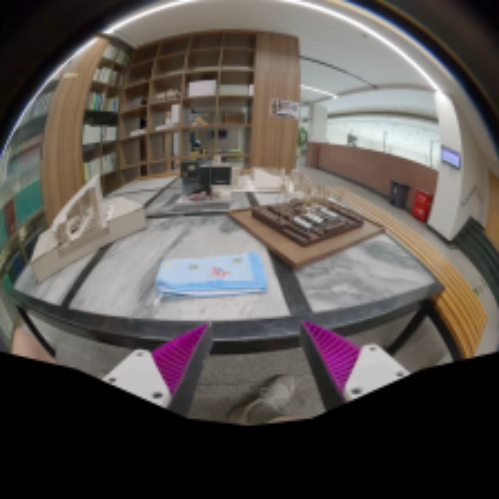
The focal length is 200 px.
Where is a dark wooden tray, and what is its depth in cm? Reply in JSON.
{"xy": [310, 221], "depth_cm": 67.4}
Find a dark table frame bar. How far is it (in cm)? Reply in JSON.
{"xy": [250, 319], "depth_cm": 35.5}
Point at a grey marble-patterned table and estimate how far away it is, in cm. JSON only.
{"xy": [335, 279], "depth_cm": 46.2}
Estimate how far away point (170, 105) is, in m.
2.231
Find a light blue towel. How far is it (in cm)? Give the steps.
Pixel: (214, 275)
Edges: (156, 278), (263, 271)
Size in pixels = sqrt((263 - 156)**2 + (278 - 271)**2) = 107 px
Actual size ~ 25.2 cm
Distance from the camera = focal length * actual size / size in pixels = 200 * 25.2 / 107 = 47.1 cm
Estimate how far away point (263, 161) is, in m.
2.696
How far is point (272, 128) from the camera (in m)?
2.459
